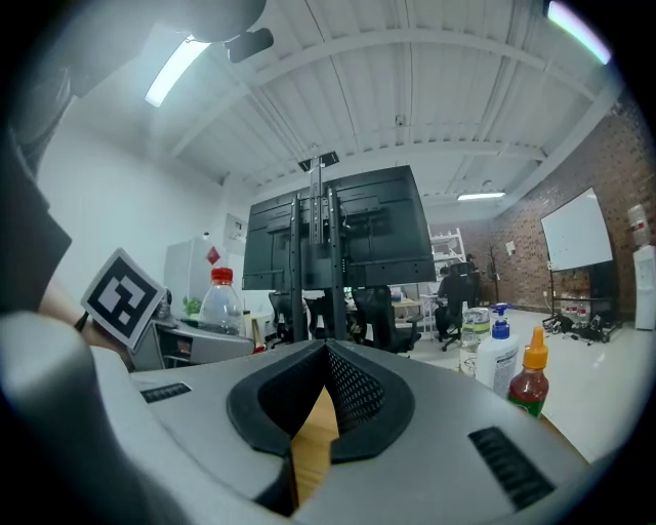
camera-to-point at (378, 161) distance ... 2.2 meters
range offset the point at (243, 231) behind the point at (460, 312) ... 0.7 meters
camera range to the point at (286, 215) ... 1.0 meters
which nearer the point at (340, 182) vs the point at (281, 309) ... The point at (340, 182)
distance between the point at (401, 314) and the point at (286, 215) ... 4.2 meters
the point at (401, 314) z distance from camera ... 4.0 meters
